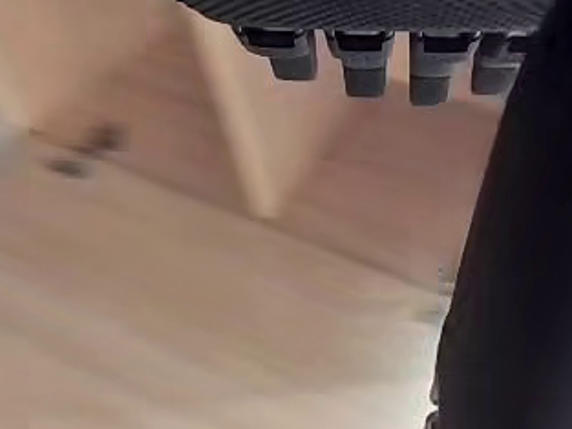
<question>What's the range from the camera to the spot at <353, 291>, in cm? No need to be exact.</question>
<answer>65</answer>
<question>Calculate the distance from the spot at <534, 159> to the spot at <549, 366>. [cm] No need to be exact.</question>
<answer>2</answer>
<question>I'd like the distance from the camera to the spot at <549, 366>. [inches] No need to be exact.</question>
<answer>2</answer>
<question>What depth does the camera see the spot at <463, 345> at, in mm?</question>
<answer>63</answer>
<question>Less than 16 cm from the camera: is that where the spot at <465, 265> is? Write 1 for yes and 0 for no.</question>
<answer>1</answer>
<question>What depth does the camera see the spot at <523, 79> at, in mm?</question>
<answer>51</answer>
